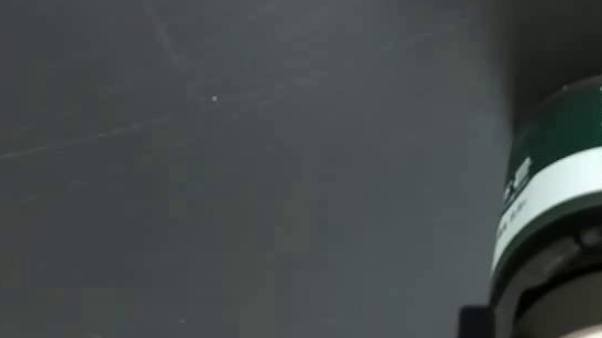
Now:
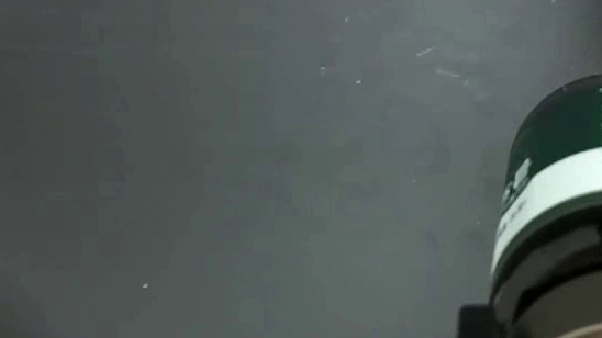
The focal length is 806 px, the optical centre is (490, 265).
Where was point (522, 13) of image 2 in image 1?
out of view
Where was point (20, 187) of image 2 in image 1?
[388, 287]
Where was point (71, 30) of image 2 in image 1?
[409, 13]
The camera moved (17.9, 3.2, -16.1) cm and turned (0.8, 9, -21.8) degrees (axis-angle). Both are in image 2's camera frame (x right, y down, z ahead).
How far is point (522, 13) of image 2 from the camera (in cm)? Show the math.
In image 1: out of view, so can't triangulate
Depth by eye: about 38.3 cm
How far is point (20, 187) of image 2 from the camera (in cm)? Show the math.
In image 1: (388, 287)
Lens distortion: small
Corrected for the turn = (388, 287) rotated by (-0.8, -9, 21.8) degrees = (256, 234)
Shift in x = 256 - 20 = 236 px
Pixels from centre = 256 - 490 = -234 px
Depth = (focal length * move right - pixels from centre * move ahead) / shift = (806 * 17.9 - (-234) * (-16.1)) / 236 = (14427.4 - 3767.4) / 236 = 10660 / 236 = 45.2 cm
